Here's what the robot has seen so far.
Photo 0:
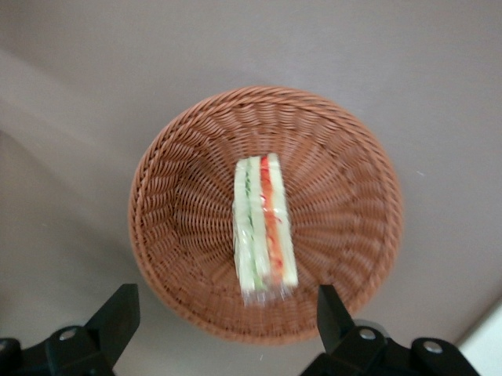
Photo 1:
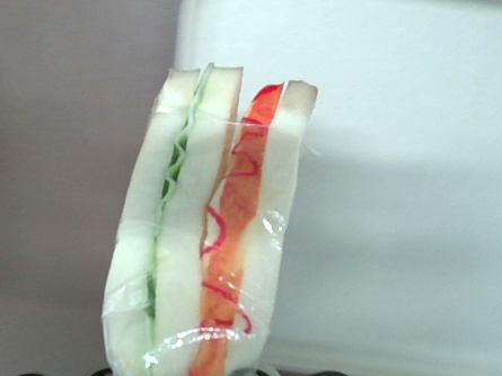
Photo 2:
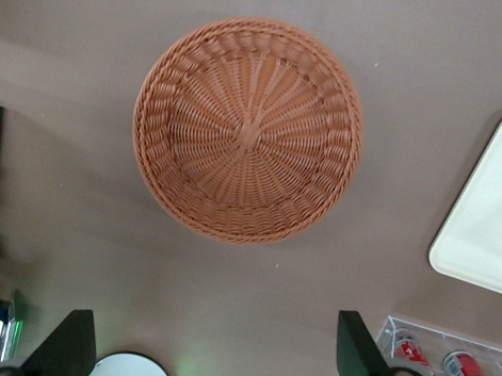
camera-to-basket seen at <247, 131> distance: 56.6 cm
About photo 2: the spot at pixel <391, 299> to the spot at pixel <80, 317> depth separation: 52.4 cm
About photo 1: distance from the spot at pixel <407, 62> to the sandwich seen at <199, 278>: 21.8 cm
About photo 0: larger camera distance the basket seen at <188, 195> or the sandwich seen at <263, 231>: the basket
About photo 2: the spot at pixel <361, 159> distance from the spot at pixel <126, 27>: 36.7 cm
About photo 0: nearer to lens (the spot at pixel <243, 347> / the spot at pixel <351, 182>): the spot at pixel <351, 182>
